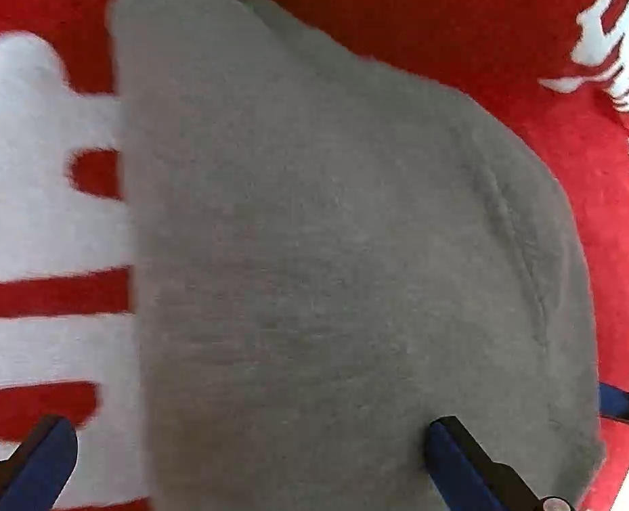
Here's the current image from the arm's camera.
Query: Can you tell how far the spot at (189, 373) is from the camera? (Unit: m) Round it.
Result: around 0.09 metres
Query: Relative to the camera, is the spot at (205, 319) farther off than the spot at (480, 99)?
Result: nope
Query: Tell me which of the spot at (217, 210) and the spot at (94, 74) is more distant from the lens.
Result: the spot at (94, 74)
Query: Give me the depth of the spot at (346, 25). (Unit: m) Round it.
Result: around 0.17 metres
